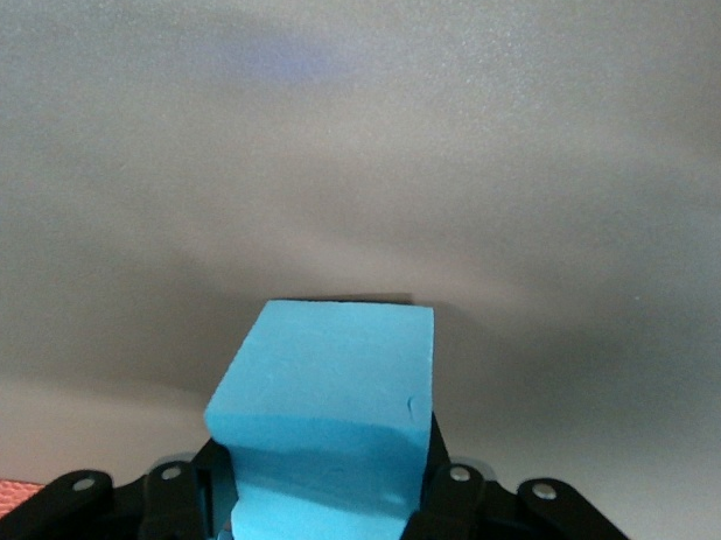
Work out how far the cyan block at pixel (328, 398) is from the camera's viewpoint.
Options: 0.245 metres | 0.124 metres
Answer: 0.124 metres
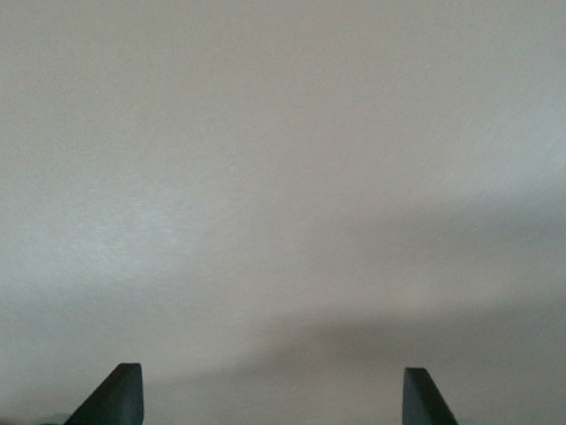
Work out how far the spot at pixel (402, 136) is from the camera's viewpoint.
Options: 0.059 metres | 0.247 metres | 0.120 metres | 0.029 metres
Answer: 0.247 metres
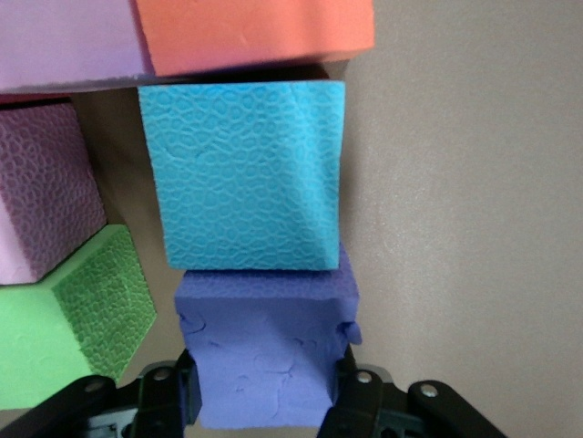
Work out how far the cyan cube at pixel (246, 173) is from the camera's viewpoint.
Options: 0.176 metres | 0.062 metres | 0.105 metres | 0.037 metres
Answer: 0.105 metres
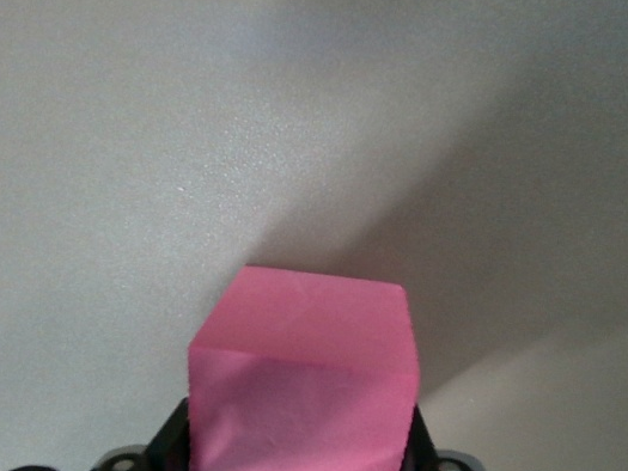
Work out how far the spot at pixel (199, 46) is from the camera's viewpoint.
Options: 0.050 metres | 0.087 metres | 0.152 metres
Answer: 0.152 metres
